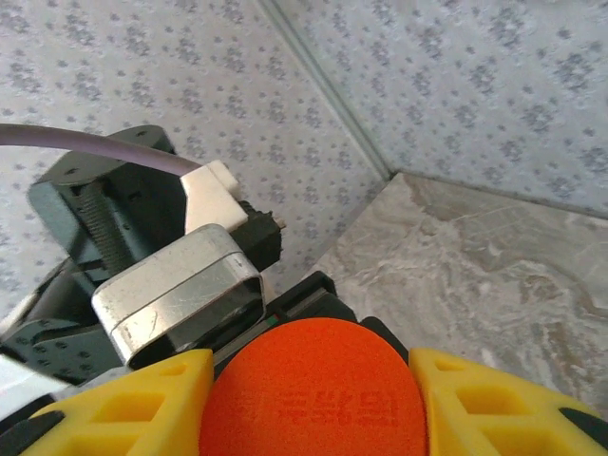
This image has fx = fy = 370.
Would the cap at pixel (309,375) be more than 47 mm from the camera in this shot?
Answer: yes
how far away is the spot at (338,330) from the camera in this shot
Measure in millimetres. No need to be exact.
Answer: 93
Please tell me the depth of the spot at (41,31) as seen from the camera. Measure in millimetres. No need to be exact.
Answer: 584
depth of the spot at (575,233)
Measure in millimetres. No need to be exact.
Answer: 521
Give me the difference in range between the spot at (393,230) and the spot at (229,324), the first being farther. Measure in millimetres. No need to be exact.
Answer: 646
